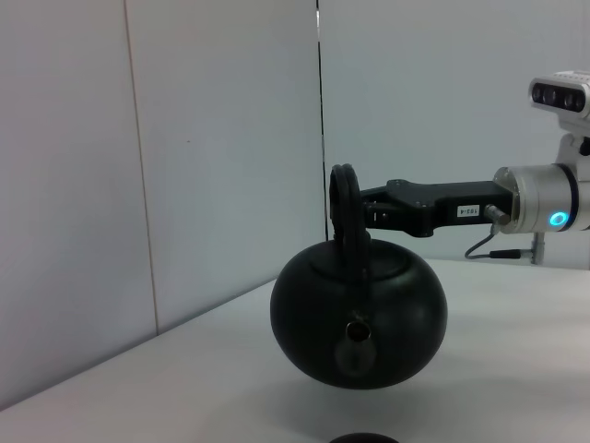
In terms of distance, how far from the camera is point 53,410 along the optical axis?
466mm

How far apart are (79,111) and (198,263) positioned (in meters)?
0.237

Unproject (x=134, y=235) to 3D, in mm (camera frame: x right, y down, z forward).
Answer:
(-164, 13, 599)

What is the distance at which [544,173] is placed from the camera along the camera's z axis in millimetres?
425

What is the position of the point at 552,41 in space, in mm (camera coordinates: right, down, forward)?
(349, -241, 750)

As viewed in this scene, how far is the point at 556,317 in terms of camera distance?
603 millimetres

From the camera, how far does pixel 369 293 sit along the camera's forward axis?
0.371m

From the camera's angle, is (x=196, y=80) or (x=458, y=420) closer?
(x=458, y=420)

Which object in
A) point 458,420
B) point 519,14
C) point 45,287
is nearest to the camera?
point 458,420

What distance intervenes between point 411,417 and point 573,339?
22.3 cm

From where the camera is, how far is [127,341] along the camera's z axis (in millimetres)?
601

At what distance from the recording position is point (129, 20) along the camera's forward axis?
0.576 meters

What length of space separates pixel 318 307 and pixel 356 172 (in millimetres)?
571

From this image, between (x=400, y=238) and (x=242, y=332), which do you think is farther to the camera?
(x=400, y=238)

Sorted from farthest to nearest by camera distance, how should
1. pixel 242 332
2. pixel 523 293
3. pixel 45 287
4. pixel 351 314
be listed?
pixel 523 293
pixel 242 332
pixel 45 287
pixel 351 314

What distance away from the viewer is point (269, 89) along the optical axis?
79.6 cm

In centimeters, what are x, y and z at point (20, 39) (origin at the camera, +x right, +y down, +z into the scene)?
(-22.6, -15.6, 47.9)

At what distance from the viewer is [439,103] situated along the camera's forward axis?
2.746ft

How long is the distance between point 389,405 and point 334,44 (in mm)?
625

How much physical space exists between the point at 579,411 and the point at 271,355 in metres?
0.265

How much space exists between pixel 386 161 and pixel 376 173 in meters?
0.027

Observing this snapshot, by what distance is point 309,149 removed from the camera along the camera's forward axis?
901 millimetres

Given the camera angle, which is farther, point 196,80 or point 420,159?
point 420,159
